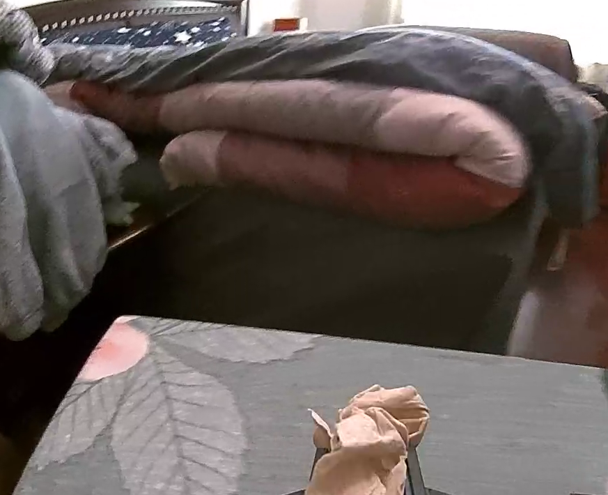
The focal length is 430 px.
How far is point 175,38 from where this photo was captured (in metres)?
1.834

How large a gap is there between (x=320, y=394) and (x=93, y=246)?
426 mm

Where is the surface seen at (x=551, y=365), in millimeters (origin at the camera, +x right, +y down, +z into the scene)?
(207, 91, 304)

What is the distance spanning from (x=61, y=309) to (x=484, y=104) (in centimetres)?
57.9

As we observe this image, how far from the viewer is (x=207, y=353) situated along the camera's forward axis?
318 millimetres

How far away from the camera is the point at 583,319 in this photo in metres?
1.229

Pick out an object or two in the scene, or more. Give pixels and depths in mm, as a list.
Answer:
- crumpled beige tissue (377, 424): 98 mm
- table (509, 403): 270 mm

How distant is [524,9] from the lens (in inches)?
89.08

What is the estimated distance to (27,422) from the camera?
2.262 feet

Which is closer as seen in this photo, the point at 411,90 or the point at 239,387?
the point at 239,387

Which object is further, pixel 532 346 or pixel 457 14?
pixel 457 14

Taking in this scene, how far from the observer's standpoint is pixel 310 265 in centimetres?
59.1

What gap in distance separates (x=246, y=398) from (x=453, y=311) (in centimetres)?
31.9

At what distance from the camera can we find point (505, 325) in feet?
1.624

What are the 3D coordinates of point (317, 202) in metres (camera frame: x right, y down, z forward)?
(0.017, -0.059, 0.553)

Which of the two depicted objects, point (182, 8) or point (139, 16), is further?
point (182, 8)

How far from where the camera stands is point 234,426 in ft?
0.843

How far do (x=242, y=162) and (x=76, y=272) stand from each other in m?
0.272
